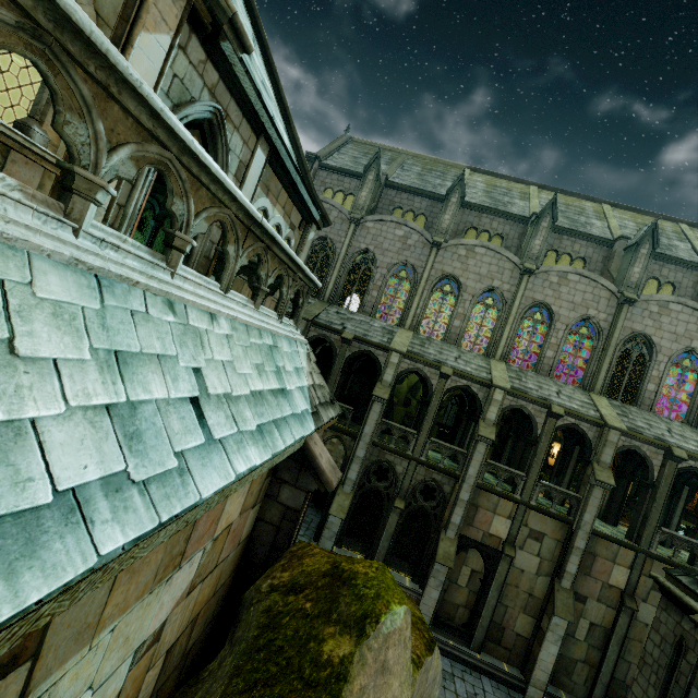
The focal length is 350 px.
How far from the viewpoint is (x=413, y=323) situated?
77.2 ft

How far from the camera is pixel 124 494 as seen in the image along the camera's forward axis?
1962 mm

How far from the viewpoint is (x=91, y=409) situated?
2.00 meters

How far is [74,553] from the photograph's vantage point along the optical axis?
5.17 ft

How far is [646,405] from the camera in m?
21.1

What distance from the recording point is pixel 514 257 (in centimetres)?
2278

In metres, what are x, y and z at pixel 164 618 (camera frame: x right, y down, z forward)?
(-1.88, 2.75, 3.55)

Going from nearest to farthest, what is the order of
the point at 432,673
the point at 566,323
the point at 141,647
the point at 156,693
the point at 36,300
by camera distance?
the point at 36,300, the point at 141,647, the point at 156,693, the point at 432,673, the point at 566,323

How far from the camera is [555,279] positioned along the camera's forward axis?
882 inches

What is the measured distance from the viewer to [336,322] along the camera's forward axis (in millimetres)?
21938

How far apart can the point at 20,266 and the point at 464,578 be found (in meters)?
22.8

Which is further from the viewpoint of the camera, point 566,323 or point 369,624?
point 566,323

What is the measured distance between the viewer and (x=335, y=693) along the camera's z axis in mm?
3264

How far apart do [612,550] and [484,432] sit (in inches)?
342

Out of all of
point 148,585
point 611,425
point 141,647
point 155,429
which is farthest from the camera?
point 611,425

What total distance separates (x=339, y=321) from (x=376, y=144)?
2120 centimetres

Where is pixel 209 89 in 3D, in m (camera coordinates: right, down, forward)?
(-2.33, -4.34, 5.85)

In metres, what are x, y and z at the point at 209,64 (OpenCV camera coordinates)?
(-2.26, -4.61, 5.66)

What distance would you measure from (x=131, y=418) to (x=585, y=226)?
3261 cm

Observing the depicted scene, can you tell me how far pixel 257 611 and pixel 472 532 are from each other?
59.5ft

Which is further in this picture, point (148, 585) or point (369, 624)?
point (369, 624)

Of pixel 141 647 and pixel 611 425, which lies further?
pixel 611 425

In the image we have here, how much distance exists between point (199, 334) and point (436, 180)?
30980 mm
